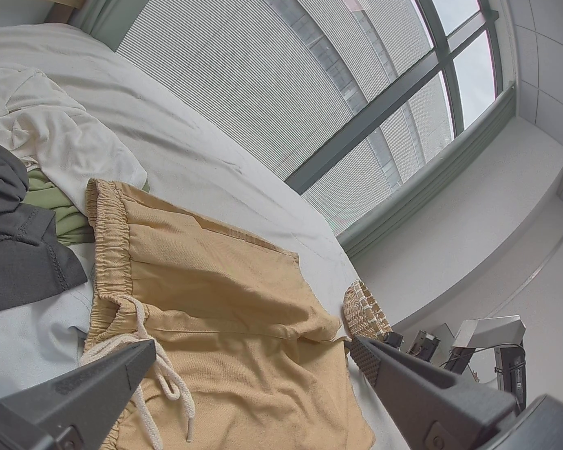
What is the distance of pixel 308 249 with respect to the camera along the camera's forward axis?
0.73 meters

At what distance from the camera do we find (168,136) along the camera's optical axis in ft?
1.44

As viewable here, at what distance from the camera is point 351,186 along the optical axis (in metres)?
1.60

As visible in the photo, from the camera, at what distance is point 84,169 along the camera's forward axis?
6.75 inches

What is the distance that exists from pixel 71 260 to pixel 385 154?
1776 mm

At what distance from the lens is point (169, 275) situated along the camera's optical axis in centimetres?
16.5

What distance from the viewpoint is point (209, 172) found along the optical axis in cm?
49.0

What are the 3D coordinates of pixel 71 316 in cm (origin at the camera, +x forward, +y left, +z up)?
(8.9, 13.7, -6.0)

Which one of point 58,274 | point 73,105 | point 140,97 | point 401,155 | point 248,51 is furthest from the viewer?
point 401,155

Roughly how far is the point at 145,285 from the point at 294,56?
4.243 feet

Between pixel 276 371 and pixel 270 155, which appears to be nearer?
pixel 276 371

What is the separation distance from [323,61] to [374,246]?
5.429ft

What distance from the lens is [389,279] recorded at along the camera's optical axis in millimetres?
1897

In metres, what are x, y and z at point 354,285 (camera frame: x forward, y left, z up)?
(0.602, -0.217, -0.174)

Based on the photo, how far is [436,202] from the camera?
1.86 metres

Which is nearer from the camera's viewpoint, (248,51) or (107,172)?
(107,172)

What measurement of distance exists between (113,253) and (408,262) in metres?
2.20

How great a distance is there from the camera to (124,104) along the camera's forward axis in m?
0.36

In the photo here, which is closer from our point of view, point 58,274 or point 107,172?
point 58,274

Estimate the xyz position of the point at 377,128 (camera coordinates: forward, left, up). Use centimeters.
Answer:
(134.6, -66.8, 65.5)

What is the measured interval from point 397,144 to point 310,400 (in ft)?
5.66

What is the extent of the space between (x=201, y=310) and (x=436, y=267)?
2153 millimetres

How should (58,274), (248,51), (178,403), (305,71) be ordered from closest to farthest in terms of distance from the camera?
1. (58,274)
2. (178,403)
3. (248,51)
4. (305,71)
